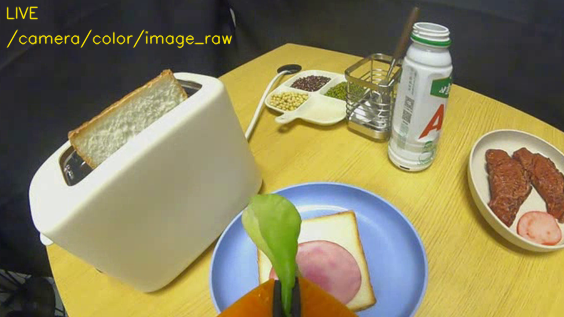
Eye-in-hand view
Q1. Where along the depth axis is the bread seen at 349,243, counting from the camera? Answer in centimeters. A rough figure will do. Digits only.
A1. 25

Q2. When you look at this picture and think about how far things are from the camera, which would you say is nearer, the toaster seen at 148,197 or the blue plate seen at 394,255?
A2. toaster

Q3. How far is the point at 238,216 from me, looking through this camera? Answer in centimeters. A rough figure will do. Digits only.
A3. 27

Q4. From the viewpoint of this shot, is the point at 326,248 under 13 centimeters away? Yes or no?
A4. No.

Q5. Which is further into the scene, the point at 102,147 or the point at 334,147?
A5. point at 334,147

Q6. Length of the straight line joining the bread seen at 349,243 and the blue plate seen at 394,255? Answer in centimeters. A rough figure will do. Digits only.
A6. 5

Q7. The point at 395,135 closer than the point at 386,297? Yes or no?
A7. No.

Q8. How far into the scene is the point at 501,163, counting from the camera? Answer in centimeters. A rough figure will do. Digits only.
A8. 28

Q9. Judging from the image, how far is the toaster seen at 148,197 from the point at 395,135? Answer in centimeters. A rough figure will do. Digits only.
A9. 28

